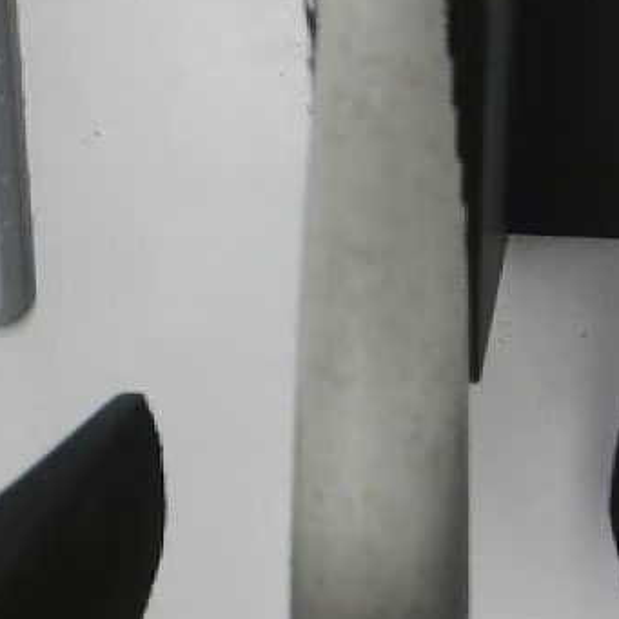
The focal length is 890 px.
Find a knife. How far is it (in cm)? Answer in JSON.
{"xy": [374, 420], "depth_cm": 8.6}
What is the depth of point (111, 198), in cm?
23.8
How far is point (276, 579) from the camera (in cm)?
25.8
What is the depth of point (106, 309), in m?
0.246
